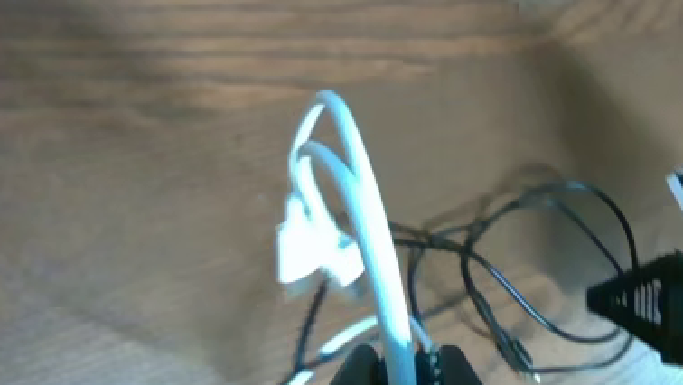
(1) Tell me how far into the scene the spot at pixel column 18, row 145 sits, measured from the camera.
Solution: 291 millimeters
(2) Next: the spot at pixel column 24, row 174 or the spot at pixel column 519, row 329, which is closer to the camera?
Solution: the spot at pixel column 24, row 174
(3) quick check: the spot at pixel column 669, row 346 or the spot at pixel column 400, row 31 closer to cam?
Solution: the spot at pixel column 669, row 346
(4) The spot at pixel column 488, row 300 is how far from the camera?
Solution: 405 millimeters
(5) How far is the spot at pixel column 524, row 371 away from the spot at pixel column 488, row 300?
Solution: 58 millimeters
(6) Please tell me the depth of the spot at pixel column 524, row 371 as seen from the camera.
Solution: 409 millimeters
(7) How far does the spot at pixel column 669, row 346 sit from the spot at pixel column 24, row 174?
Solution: 355 millimeters
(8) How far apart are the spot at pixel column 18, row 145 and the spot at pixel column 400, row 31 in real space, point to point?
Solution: 244 millimeters
